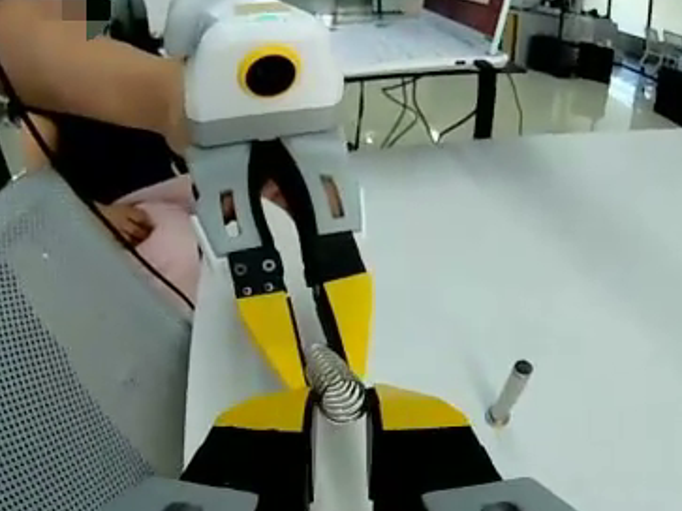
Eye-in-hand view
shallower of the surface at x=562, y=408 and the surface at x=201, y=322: The surface at x=562, y=408.
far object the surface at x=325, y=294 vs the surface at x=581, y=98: The surface at x=581, y=98.
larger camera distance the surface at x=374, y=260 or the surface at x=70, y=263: The surface at x=374, y=260.
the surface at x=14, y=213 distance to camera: 17.5 cm.
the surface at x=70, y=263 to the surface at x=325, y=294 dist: 16.5 cm.
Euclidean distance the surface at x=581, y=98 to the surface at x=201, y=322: 447.1 cm.
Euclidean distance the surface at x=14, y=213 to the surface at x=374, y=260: 29.7 cm.
